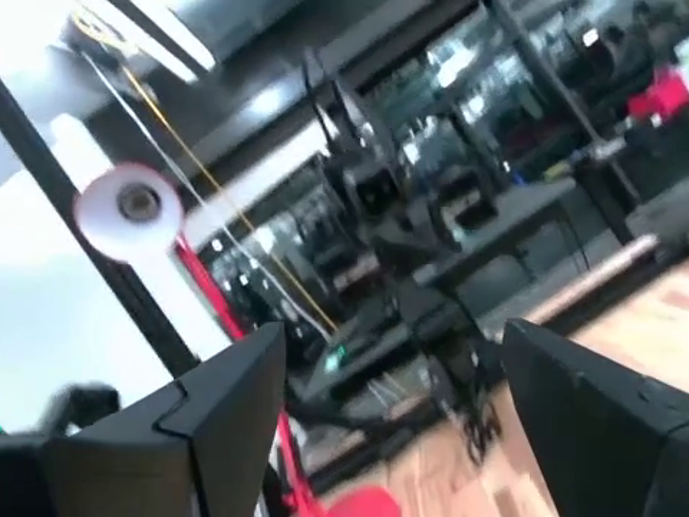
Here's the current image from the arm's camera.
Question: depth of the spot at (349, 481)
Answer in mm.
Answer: The camera is 706 mm from the spot at (349, 481).

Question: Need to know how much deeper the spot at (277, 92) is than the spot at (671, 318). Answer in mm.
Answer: Something like 2814 mm.

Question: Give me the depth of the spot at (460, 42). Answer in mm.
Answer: 3501 mm, roughly.

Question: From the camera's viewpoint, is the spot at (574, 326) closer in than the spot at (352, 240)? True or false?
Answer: false

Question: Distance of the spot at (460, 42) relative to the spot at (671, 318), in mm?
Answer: That's roughly 3438 mm.

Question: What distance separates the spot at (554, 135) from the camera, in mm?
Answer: Maybe 3542 mm.

